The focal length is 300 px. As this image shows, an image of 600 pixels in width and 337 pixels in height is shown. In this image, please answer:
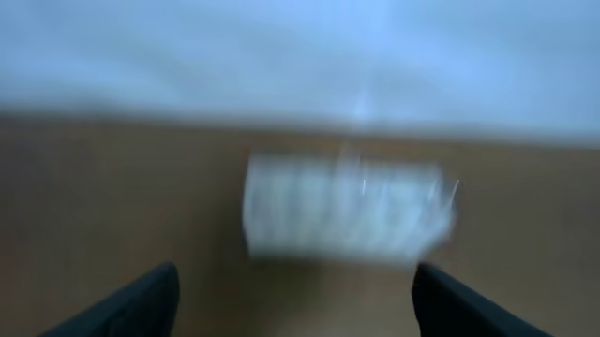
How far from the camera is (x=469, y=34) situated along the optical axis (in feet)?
1.05

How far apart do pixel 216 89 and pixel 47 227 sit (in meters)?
0.25

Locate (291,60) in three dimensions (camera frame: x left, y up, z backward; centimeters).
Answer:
(0.4, 12.8, -35.6)

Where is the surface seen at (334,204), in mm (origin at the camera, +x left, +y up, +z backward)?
(-35, -31, -266)

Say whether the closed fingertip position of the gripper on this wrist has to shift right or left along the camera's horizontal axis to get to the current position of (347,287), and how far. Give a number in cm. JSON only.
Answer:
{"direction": "right", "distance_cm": 5.5}

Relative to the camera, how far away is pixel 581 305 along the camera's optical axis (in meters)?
0.32

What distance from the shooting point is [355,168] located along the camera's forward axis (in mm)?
393

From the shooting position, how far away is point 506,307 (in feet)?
1.02

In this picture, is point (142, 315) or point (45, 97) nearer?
point (142, 315)

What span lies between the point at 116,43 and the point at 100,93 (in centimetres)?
9.7

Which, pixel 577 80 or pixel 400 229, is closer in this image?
pixel 400 229

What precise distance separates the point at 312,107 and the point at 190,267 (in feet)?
0.82

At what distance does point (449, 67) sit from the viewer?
35.5 cm

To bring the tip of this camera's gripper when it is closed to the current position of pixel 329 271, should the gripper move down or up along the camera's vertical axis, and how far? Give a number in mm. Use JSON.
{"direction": "down", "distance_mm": 73}

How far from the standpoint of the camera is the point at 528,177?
1.312 feet

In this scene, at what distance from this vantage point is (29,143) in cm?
39.7

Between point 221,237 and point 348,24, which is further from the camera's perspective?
point 221,237

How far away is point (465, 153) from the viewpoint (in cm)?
41.5

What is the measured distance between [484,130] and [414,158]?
0.419ft

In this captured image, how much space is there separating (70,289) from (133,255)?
64 mm

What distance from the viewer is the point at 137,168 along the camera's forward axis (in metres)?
0.38

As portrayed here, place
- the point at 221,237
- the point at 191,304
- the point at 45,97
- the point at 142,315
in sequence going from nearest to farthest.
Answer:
the point at 142,315, the point at 191,304, the point at 221,237, the point at 45,97

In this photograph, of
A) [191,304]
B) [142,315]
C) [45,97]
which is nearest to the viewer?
[142,315]

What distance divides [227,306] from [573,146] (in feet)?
1.69

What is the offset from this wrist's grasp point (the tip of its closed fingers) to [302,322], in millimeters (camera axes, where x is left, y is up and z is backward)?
(-7, -114, -199)

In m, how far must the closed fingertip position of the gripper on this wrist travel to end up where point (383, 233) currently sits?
0.18

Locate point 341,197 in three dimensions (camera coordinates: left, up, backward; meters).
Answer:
(-0.042, -0.024, -0.269)
